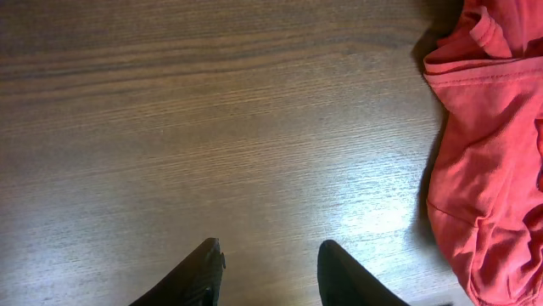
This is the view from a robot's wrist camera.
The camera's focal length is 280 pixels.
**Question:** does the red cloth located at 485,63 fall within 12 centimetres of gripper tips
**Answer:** No.

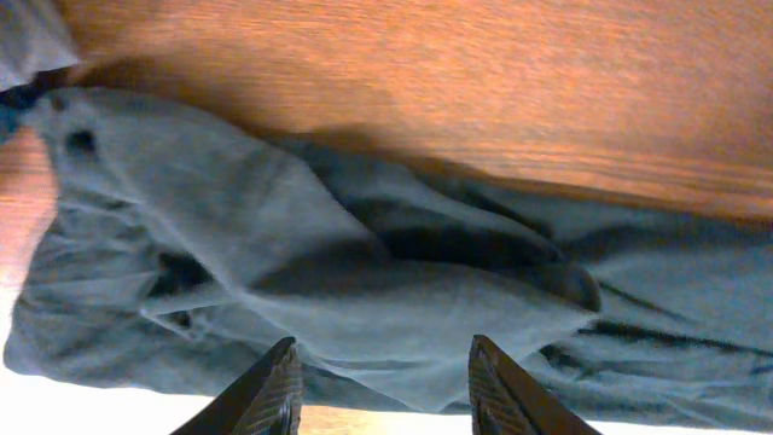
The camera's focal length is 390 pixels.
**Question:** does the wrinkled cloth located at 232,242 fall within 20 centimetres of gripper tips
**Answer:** Yes.

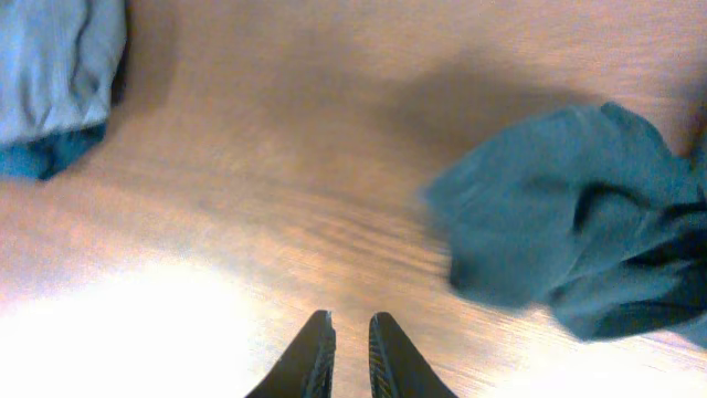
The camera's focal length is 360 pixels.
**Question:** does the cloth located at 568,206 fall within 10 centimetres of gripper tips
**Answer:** No.

